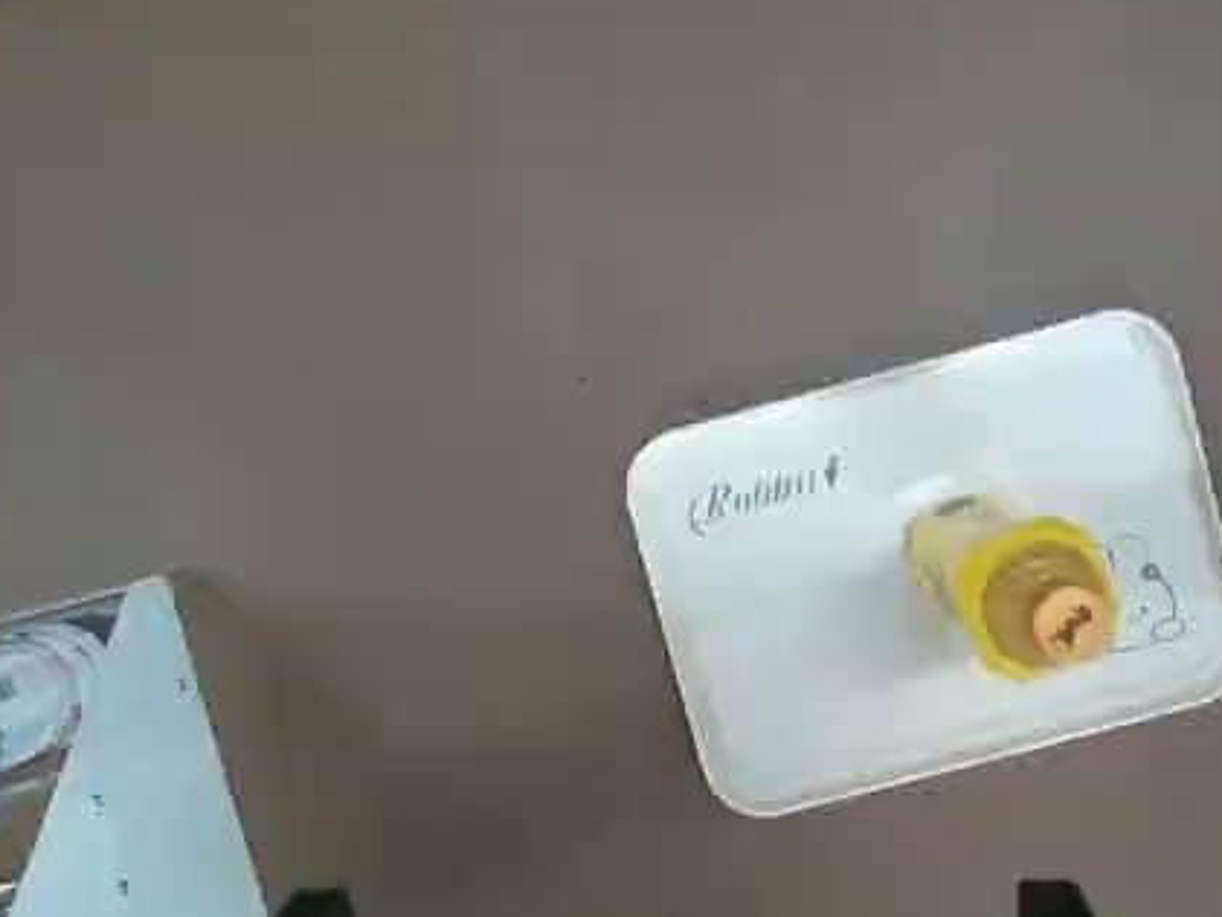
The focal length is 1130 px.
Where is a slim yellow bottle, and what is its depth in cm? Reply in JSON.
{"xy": [1028, 587], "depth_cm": 42.6}
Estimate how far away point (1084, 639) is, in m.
0.41
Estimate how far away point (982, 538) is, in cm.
47.1
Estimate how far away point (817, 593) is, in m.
0.62
